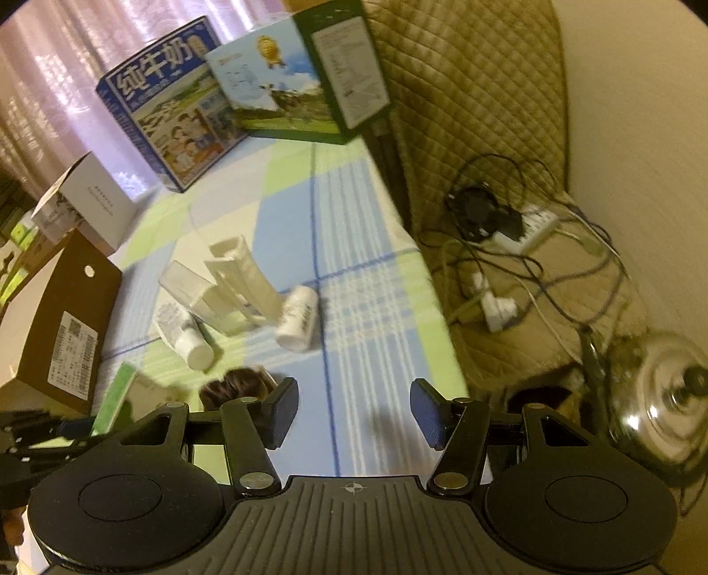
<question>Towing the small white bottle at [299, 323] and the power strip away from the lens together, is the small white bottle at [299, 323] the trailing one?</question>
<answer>yes</answer>
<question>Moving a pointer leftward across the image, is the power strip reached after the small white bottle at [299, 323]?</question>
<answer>no</answer>
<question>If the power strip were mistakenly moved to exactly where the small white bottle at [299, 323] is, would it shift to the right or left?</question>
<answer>left</answer>
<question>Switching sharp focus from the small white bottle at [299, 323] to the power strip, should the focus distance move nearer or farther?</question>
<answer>farther</answer>
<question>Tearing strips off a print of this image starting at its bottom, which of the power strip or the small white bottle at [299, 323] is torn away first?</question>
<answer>the small white bottle</answer>
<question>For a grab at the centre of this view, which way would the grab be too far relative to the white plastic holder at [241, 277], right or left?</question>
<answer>right</answer>
